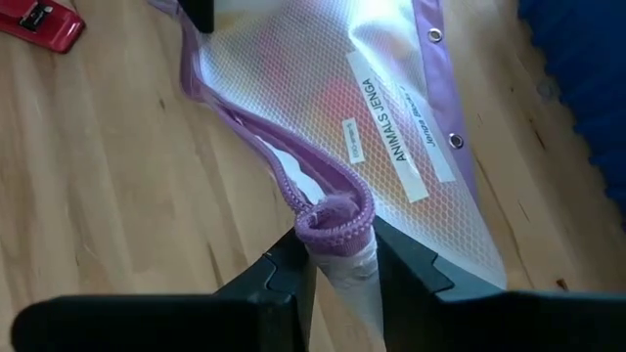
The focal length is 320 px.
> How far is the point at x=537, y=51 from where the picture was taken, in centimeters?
~30.7 centimeters
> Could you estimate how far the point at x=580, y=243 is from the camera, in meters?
~0.274 meters
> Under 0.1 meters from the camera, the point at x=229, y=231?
no
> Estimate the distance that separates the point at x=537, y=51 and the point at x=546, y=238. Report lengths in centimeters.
~18.0 centimeters
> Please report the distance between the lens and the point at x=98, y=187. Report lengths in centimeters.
~26.0 centimeters
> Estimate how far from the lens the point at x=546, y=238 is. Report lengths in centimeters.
~27.3 centimeters
